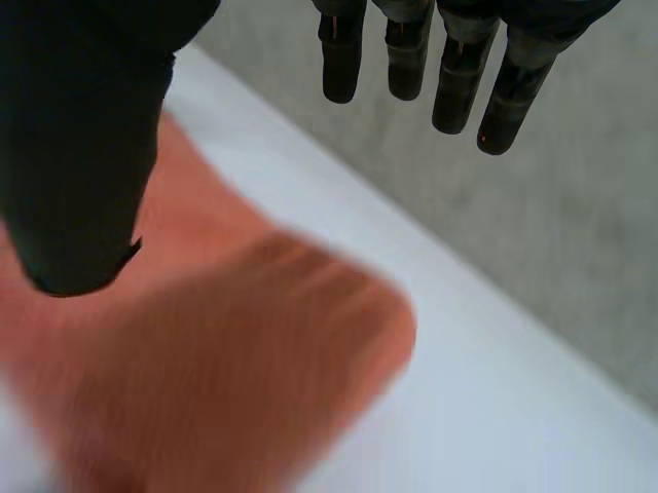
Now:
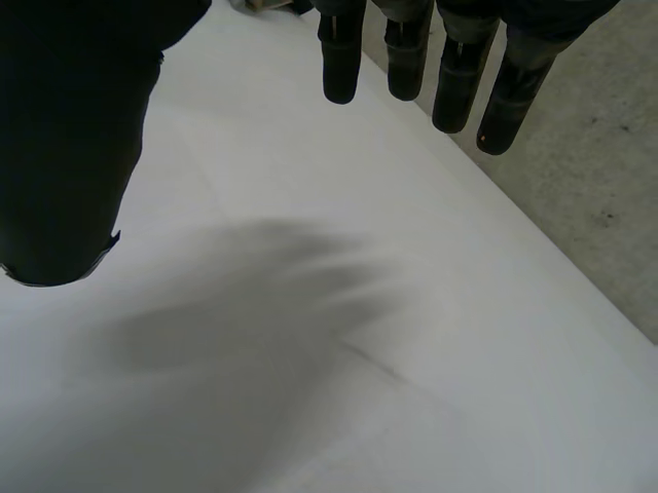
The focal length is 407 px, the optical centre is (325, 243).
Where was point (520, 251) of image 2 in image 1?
[389, 244]
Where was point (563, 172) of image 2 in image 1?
[418, 160]
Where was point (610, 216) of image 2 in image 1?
[463, 195]
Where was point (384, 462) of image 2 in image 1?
out of view
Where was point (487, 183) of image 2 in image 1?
[354, 180]
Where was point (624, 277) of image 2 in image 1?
[483, 248]
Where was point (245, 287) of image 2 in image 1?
[50, 380]
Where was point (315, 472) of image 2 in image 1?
out of view
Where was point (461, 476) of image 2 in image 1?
out of view
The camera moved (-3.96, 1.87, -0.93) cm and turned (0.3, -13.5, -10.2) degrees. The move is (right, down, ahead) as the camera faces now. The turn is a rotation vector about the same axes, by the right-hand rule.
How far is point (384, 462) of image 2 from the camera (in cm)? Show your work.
Same point in image 1: out of view, so can't triangulate
Depth by eye ~ 16.7 cm
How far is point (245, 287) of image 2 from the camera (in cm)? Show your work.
Same point in image 1: (50, 380)
Lens distortion: small
Corrected for the turn = (50, 380) rotated by (-0.3, 13.5, 10.2) degrees = (155, 329)
Parallax in x = 155 - 245 = -90 px
Pixels from centre = 155 - 325 = -170 px
Depth = (focal length * move right - pixels from centre * move ahead) / parallax = (407 * (-3.96) - (-170) * (-0.93)) / (-90) = (-1611.72 - 158.1) / (-90) = -1769.82 / (-90) = 19.7 cm
